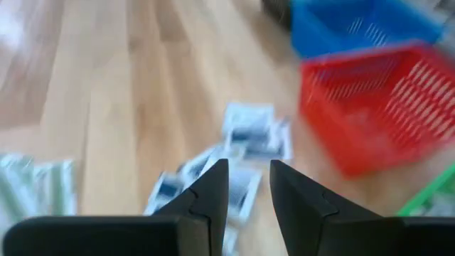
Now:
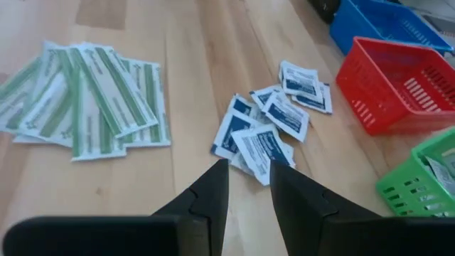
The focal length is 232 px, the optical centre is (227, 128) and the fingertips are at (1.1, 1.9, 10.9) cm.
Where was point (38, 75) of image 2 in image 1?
out of view
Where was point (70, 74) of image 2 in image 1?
out of view
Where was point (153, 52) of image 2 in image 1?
[69, 144]
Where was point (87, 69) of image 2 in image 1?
out of view
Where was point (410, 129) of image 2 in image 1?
[401, 161]
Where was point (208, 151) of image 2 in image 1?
out of view
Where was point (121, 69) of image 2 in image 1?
[20, 184]
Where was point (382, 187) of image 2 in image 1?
out of view
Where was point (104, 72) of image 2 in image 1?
out of view
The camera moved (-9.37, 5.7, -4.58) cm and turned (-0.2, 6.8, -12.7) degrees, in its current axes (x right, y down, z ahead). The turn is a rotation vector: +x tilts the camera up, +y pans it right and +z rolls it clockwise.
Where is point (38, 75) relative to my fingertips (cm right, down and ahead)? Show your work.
Same point in image 1: out of view, so can't triangulate
Depth by eye ≈ 18.1 cm
Right of the camera ≈ -15.0 cm
Down from the camera ≈ -4.3 cm
Offset = (right, down, depth) − fingertips = (-15.0, -4.3, 18.1) − (1.1, 1.9, 10.9) = (-16.1, -6.2, 7.2) cm
Between the fingers? no
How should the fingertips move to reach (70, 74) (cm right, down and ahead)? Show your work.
Same point in image 1: out of view, so can't triangulate
Depth by eye ≈ 18.4 cm
Right of the camera ≈ -12.7 cm
Down from the camera ≈ -4.4 cm
Offset = (right, down, depth) − fingertips = (-12.7, -4.4, 18.4) − (1.1, 1.9, 10.9) = (-13.8, -6.3, 7.5) cm
Between the fingers? no
